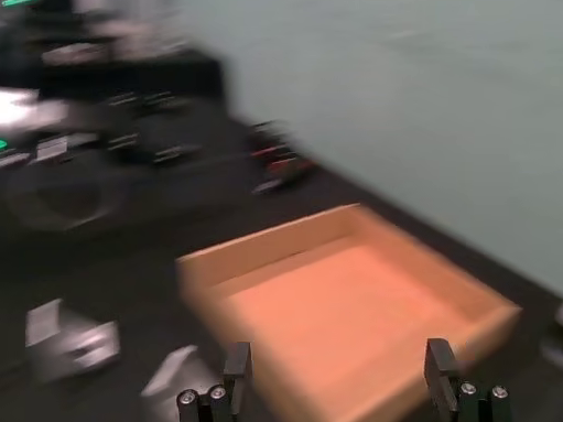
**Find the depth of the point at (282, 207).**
54.5 centimetres

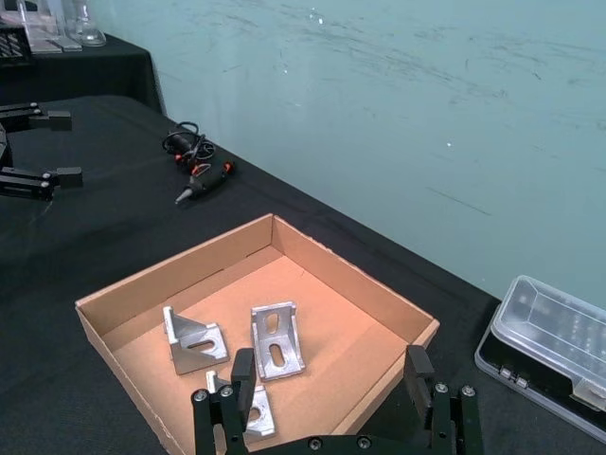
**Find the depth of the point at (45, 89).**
93.8 centimetres

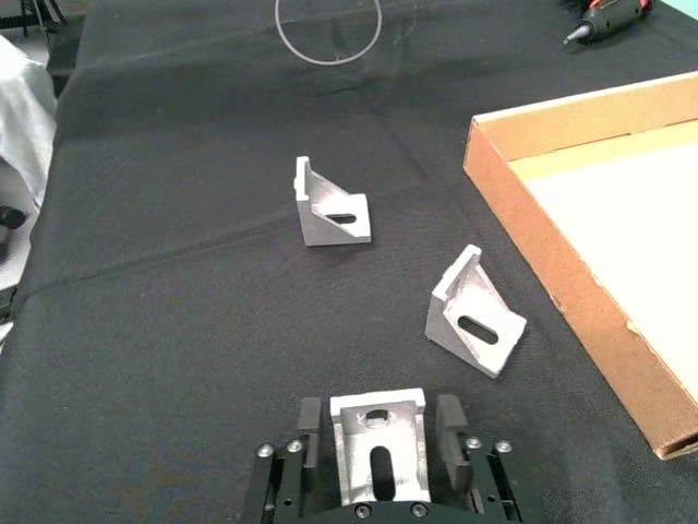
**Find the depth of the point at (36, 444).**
19.2 centimetres

